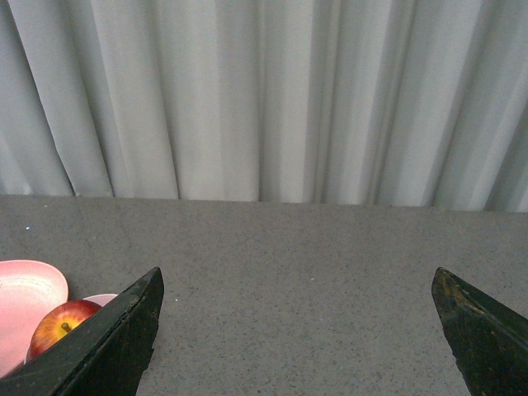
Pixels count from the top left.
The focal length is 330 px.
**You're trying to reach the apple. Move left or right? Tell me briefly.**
left

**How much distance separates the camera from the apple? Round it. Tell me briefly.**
The apple sits about 0.32 m away.

